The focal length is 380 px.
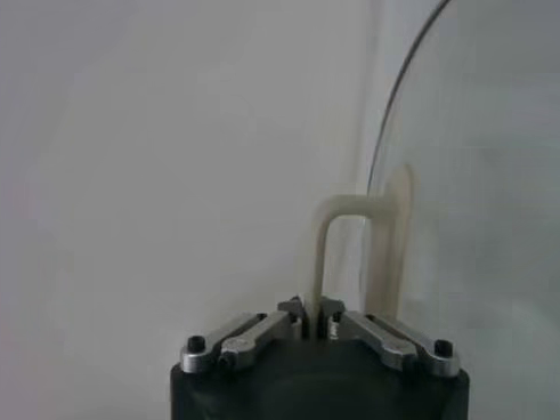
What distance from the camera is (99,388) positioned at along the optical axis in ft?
1.940

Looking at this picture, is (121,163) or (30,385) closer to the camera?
(121,163)

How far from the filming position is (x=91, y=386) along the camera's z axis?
589 mm

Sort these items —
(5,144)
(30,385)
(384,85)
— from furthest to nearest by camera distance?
(30,385) > (5,144) > (384,85)

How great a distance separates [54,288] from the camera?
54.4cm

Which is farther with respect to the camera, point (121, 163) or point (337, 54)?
point (121, 163)

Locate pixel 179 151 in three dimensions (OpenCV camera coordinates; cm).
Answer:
(-13.0, -7.6, 49.5)

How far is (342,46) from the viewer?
46.0 cm

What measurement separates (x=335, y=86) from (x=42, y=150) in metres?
0.382

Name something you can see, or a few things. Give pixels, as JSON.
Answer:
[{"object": "glass", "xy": [521, 171]}]

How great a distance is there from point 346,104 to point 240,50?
0.485 ft

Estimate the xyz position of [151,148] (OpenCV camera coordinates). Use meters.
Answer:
(-0.166, -0.079, 0.492)

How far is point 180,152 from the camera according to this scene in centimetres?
49.6

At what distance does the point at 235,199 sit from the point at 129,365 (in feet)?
1.040

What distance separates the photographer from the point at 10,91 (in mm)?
462

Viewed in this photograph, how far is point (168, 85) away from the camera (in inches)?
18.42

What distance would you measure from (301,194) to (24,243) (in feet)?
1.264

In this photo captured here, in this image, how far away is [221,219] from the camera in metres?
0.528
